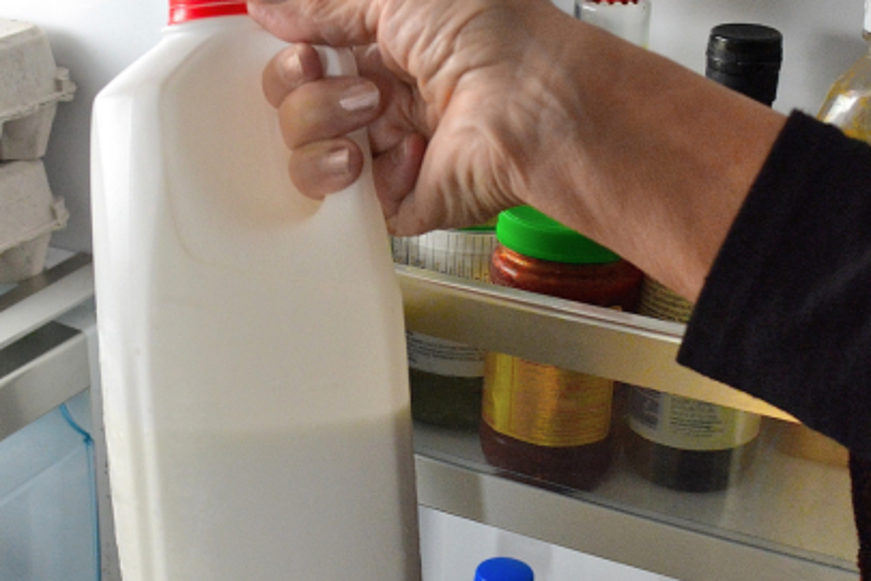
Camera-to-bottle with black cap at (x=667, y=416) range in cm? 84.7 cm.
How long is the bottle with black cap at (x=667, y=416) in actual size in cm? 21.1 cm.
